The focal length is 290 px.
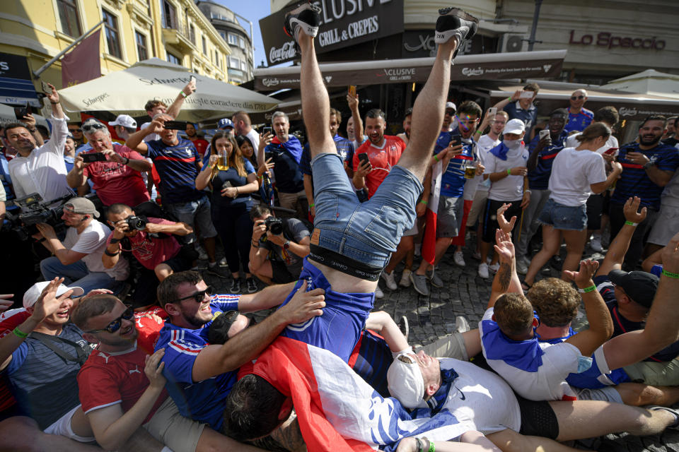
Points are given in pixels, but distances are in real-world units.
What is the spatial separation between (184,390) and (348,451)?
1.07 m

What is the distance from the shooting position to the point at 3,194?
3.20 m

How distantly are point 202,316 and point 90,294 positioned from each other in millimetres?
1011

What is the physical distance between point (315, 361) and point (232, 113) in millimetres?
8256

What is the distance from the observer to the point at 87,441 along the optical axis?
1.75 m

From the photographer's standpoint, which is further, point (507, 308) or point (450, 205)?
point (450, 205)

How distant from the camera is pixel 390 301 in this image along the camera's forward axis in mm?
3648

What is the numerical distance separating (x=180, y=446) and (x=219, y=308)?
88 cm

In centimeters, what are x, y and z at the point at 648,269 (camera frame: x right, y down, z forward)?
(353, 50, 334)

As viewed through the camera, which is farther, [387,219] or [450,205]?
[450,205]

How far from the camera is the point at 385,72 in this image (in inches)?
233

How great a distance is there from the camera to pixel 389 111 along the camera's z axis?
9.91m

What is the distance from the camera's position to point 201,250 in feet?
16.6

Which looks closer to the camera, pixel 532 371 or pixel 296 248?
pixel 532 371

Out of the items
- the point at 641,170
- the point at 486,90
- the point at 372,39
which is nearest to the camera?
the point at 641,170

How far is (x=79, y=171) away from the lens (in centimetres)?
375

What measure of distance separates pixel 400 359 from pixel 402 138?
3.03 m

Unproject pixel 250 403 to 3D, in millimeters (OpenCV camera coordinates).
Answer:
(-423, 847, 1393)

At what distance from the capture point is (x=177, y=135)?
4.23 meters

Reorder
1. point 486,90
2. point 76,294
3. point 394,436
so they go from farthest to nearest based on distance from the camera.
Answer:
point 486,90, point 76,294, point 394,436

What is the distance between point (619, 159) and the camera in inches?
169

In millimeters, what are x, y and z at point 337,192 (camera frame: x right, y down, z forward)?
(-16, -214, 1862)

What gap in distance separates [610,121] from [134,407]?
6014mm
